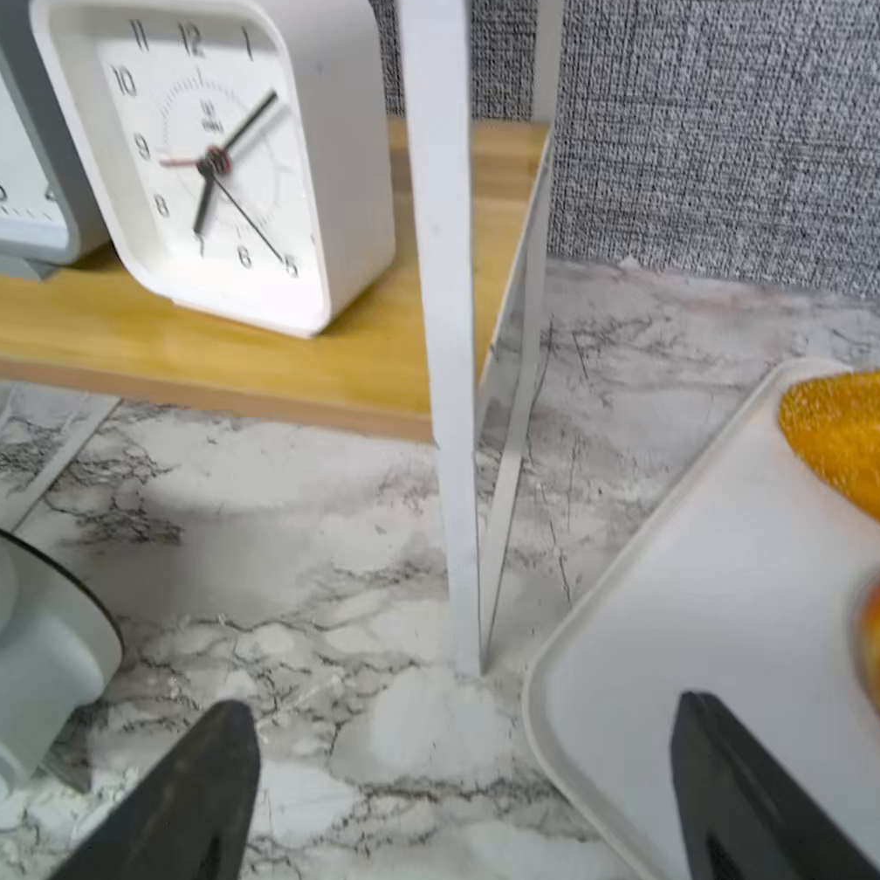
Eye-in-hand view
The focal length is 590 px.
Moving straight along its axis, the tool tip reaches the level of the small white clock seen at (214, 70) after 10.4 centimeters.
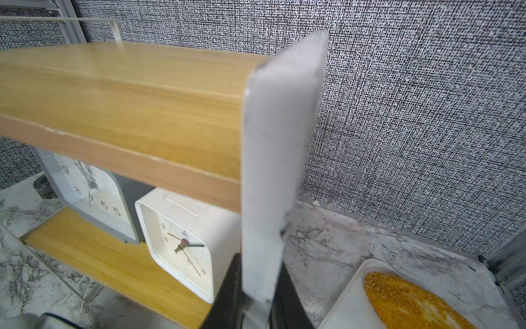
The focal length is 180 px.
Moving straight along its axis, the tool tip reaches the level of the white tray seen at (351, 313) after 10.4 centimeters.
